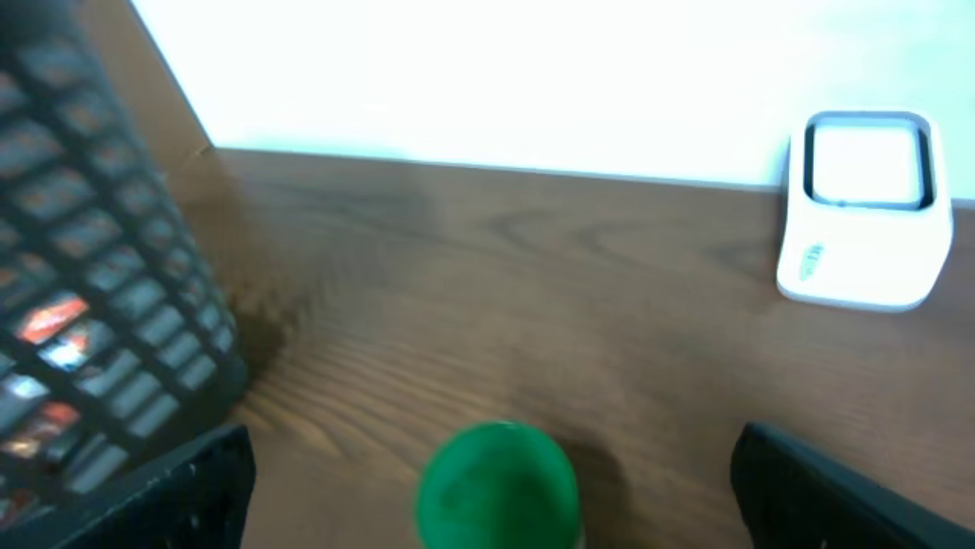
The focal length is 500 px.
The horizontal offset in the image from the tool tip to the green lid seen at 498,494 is 3 mm to the right.
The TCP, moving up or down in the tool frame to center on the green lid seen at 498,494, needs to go 89 mm down.
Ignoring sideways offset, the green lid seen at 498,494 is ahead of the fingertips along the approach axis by 64 mm.
